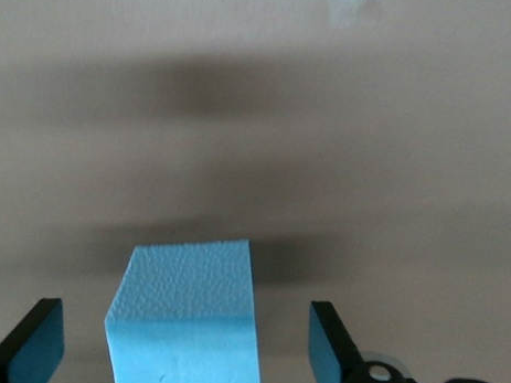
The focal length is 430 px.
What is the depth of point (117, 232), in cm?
21.4
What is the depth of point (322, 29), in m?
0.184
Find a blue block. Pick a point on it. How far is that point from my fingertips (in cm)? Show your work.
Where the fingertips would meet: at (187, 309), depth ≈ 16.4 cm
Blue block: at (180, 320), depth ≈ 14.9 cm
Forward = object depth - fingertip depth = 14.9 - 16.4 = -1.5 cm
Right of the fingertips ≈ -0.1 cm
Down from the fingertips ≈ -0.2 cm
Total distance = √(forward² + right² + down²) = √((-1.5)² + (-0.1)² + (-0.2)²) = 1.5 cm
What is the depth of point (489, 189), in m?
0.201
